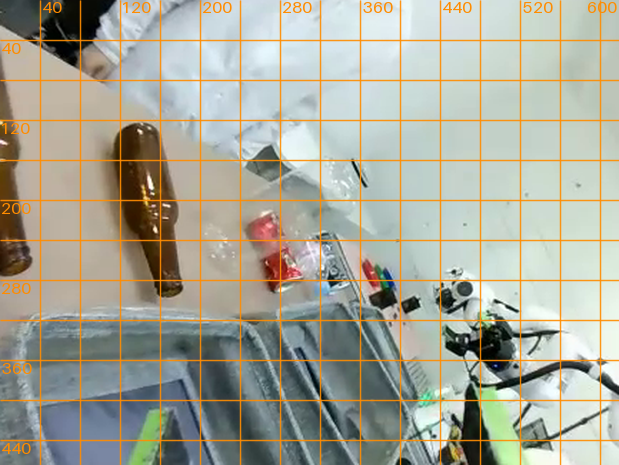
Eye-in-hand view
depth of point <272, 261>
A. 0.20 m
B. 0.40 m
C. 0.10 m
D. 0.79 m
D
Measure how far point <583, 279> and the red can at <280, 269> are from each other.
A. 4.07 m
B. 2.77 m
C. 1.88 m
B
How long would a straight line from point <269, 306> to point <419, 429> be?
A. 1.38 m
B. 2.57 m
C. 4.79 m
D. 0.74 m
A
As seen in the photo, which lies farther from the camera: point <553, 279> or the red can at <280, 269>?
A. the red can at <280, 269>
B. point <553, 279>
B
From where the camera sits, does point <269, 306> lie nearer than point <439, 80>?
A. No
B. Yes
B
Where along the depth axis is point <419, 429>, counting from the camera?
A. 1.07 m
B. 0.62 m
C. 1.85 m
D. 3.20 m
C
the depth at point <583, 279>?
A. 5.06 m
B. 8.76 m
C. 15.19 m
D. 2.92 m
D
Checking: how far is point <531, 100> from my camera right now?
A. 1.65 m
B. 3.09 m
B
